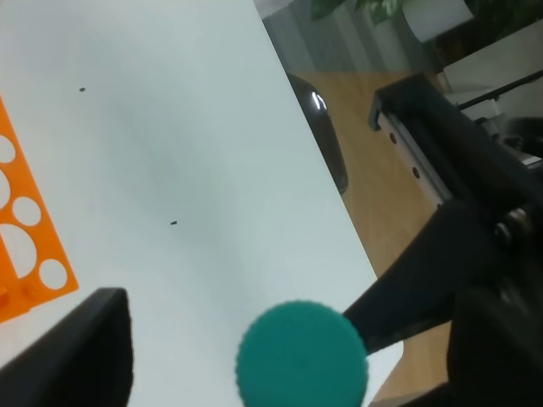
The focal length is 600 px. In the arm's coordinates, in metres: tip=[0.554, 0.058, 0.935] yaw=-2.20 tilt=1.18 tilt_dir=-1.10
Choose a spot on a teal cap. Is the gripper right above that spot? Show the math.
Teal cap: at (302, 357)
Spot straight below the gripper: left of the image
Error right in the image ≈ -0.016 m (measured parallel to the ground, though from here the point appears right of the landing spot)
Error up in the image ≈ -0.012 m
Image right, in the arm's axes = (cos(yaw), sin(yaw)) = (cos(-2.20), sin(-2.20)) = (-0.589, -0.808)
Image up, in the arm's axes = (-sin(yaw), cos(yaw)) = (0.808, -0.589)
Move = error right * image right + error up * image up = -0.016 * (-0.589, -0.808) + (-0.012) * (0.808, -0.589) = (0.000, 0.020) m
New position = tip + move = (0.554, 0.058) + (0.000, 0.020) = (0.554, 0.078) m
Length of the move = sqrt(0.000^2 + 0.020^2) = 0.02000 m
Lined up (within 0.02 m)? 0.02000 >= 0.02, so no
